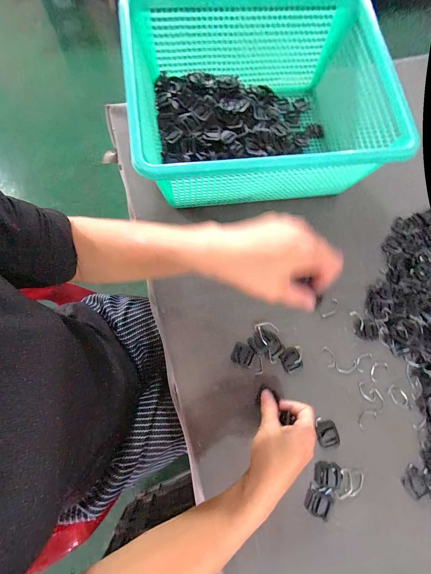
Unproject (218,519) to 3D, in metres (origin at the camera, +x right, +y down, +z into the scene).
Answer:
(0.003, 0.230, 0.219)

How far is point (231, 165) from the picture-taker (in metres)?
0.29

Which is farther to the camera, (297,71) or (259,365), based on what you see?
(297,71)

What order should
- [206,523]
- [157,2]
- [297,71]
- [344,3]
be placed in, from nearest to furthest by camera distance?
[206,523]
[157,2]
[344,3]
[297,71]

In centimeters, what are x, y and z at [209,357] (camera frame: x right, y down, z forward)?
(-1.0, 11.4, 36.2)

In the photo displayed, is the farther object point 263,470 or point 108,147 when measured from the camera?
point 108,147

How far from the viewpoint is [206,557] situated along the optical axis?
0.20 metres

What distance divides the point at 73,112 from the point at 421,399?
2.276 feet

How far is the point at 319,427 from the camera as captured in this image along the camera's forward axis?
0.34 metres

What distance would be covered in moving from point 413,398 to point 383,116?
1.429ft

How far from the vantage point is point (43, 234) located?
0.24m

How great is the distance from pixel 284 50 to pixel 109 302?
561 mm

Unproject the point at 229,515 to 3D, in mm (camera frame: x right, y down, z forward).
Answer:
(14, 224, 218)

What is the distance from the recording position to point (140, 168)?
278 millimetres

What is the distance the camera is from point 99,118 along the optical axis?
37.8 centimetres

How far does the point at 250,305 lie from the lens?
1.194ft

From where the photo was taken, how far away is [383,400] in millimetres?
353

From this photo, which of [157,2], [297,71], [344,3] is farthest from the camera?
[297,71]

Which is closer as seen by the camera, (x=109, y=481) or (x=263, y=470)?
(x=263, y=470)

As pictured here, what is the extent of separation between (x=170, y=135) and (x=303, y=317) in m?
0.38

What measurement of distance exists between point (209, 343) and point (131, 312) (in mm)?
182

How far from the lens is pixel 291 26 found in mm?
395

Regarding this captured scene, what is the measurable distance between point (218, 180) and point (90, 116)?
0.23 meters
